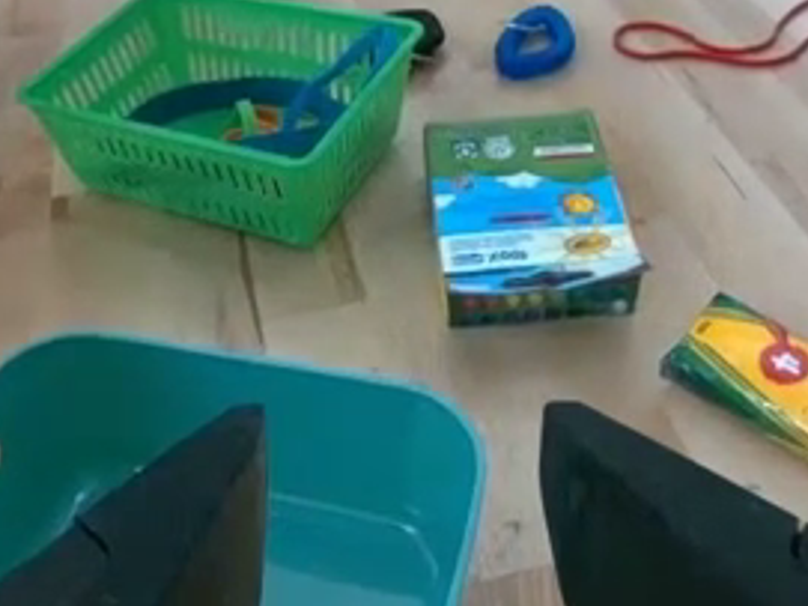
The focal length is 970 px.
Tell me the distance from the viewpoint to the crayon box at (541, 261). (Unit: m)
0.351

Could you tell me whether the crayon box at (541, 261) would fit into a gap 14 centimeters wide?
Yes.

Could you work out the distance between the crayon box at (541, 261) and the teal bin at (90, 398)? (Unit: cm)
16.5

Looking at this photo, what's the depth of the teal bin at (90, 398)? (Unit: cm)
31.0

